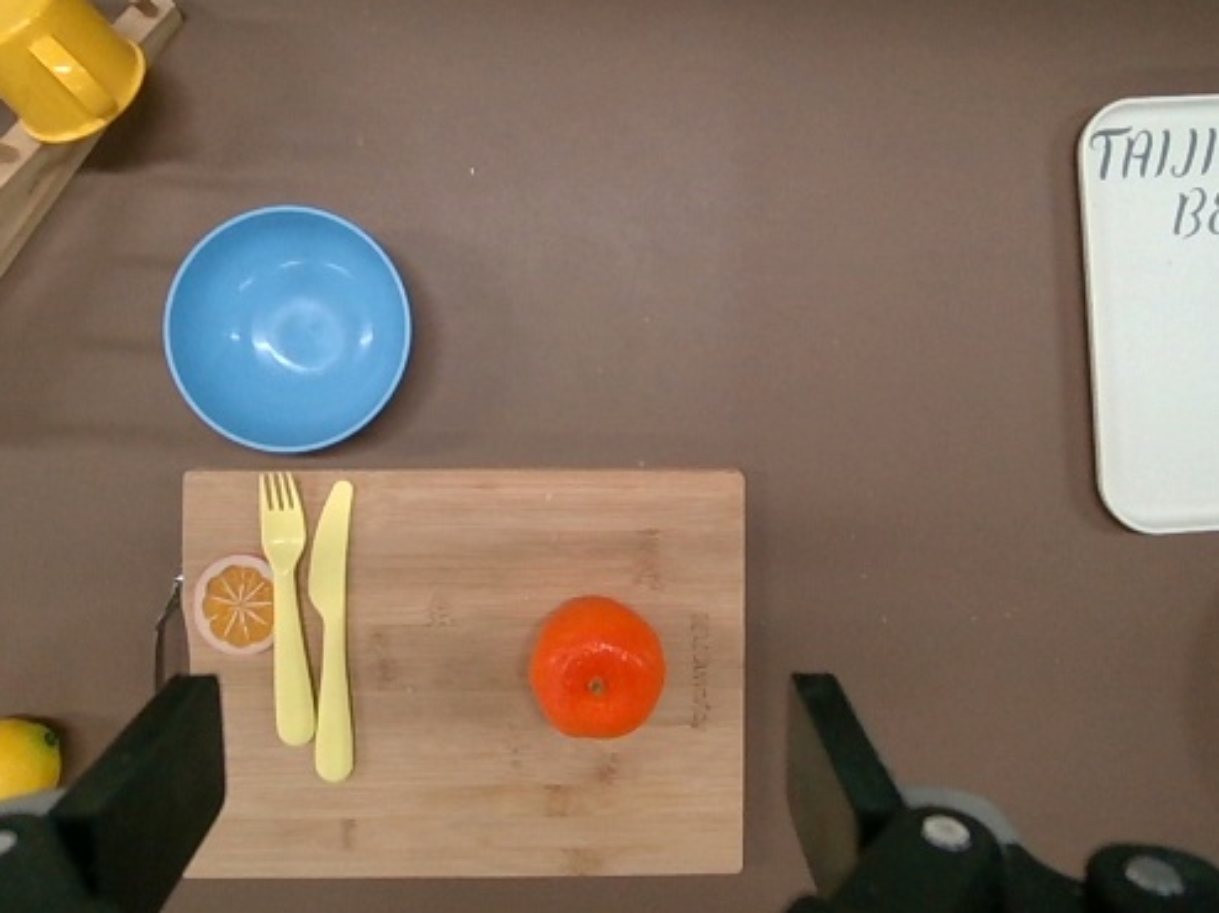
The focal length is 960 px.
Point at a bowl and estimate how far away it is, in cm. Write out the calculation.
Location: (289, 312)
Opposite edges: (164, 329), (410, 329)
Span in the image = 410 - 164 = 246 px
Real span ~ 13.3 cm
Distance = focal length * real span / span in the image = 960 * 13.3 / 246 = 51.9 cm
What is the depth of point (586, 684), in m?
0.50
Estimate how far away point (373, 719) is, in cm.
55.2
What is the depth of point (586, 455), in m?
0.57
